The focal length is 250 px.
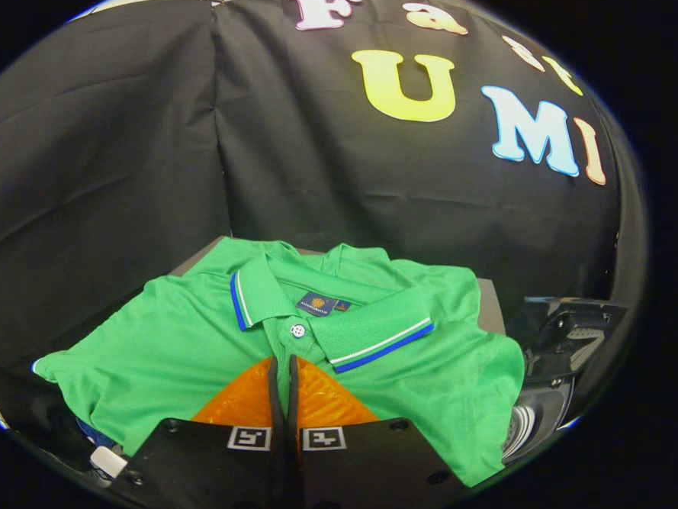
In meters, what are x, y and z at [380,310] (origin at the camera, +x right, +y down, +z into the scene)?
(0.034, 0.050, 0.190)

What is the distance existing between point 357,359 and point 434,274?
15.7 cm

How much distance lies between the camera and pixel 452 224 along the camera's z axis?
2.483ft

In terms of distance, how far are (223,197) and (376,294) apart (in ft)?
2.255

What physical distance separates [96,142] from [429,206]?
38.04 inches

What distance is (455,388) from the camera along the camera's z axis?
0.439 feet

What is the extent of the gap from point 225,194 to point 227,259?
551mm

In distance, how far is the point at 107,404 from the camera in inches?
3.16

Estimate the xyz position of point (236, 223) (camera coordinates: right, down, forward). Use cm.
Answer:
(-35.6, -12.9, 81.5)

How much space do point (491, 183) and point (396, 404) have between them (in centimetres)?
78.9

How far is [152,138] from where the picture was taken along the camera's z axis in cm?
45.6

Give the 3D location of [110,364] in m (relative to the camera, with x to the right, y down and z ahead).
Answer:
(-0.173, 0.101, 0.114)

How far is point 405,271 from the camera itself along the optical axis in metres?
0.274

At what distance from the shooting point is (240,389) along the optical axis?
0.089 metres

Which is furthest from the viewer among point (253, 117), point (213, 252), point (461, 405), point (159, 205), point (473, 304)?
point (253, 117)

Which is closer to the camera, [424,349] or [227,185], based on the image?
[424,349]

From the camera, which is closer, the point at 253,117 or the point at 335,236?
the point at 253,117

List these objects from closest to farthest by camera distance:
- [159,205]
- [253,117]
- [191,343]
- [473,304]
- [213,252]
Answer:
[191,343]
[473,304]
[213,252]
[159,205]
[253,117]

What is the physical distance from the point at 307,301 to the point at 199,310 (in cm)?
9.8

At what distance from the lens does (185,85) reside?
1.521ft

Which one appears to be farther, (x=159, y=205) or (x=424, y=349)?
(x=159, y=205)

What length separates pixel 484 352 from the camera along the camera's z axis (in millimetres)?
159

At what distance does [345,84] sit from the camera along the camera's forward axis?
1.978ft
